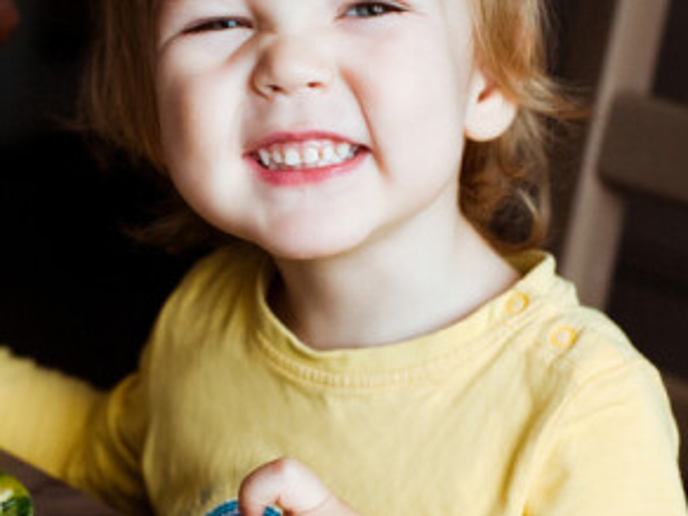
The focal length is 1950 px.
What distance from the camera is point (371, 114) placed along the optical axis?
99 cm

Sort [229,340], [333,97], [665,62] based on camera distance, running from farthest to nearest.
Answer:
[665,62]
[229,340]
[333,97]

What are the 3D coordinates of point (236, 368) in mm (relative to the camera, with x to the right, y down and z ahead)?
(-63, 65, 1145)

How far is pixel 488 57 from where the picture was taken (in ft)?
3.58

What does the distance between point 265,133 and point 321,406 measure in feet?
0.57

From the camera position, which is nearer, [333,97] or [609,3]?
[333,97]

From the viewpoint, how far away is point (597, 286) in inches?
54.7

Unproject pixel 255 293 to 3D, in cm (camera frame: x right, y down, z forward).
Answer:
(-5, 2, 118)

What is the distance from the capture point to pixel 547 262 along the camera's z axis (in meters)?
1.08

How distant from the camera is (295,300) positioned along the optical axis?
114 centimetres

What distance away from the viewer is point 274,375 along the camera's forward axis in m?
1.12

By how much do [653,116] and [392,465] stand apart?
15.2 inches

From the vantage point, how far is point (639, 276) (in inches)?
87.0

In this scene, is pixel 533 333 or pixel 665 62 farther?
pixel 665 62

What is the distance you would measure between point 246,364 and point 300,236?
166 mm

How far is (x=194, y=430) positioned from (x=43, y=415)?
149 mm

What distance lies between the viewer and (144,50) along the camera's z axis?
3.76ft

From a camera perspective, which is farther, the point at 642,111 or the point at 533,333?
the point at 642,111

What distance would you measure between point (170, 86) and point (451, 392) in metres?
0.22

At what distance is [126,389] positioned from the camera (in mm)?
1236

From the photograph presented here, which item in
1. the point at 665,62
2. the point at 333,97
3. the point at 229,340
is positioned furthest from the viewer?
the point at 665,62

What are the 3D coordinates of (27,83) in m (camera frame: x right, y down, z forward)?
(-0.76, -0.42, 4.64)
